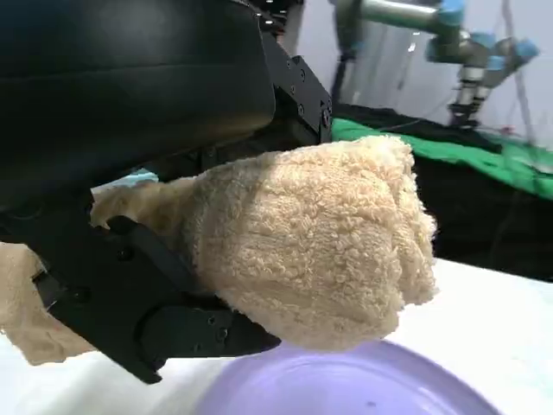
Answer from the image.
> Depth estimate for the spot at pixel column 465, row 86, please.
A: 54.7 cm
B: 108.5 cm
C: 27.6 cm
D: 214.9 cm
B: 108.5 cm
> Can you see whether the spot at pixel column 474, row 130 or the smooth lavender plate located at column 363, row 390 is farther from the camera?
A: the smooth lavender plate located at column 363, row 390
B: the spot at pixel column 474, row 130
B: the spot at pixel column 474, row 130
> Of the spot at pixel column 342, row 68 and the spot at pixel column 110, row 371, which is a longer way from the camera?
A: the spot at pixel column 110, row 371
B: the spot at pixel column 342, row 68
B: the spot at pixel column 342, row 68
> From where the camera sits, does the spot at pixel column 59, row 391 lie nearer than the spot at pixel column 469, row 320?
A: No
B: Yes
B: Yes
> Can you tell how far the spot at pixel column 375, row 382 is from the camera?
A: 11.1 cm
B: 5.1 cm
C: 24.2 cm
C: 24.2 cm
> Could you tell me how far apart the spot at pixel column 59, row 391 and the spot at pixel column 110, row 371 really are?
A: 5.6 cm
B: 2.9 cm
B: 2.9 cm
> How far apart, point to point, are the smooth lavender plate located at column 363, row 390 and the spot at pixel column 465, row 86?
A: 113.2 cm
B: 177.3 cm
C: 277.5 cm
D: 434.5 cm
A: 113.2 cm
